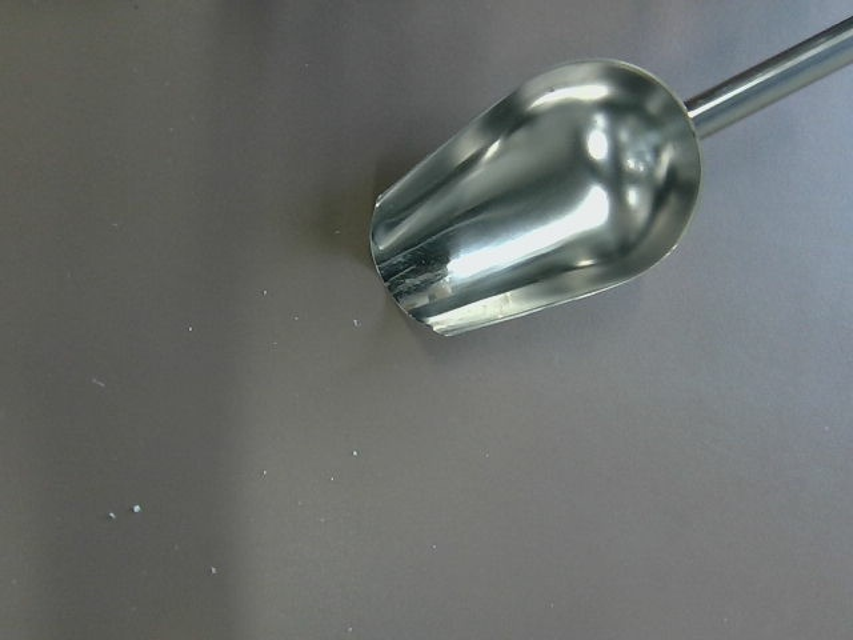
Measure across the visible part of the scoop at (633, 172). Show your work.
Physical size ≈ 8.9 cm
Endpoints: (558, 68), (679, 236)
Size in pixels = √((679 − 558)² + (236 − 68)²) = 207 px
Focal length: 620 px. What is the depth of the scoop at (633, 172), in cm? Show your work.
Depth = focal length × physical size / size in pixels = 620 × 8.9 / 207 = 26.7 cm
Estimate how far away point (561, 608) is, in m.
0.312
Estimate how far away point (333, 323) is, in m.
0.290
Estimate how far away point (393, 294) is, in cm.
28.6
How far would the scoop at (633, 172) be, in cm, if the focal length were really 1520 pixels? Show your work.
Depth = focal length × physical size / size in pixels = 1520 × 8.9 / 207 = 65.4 cm
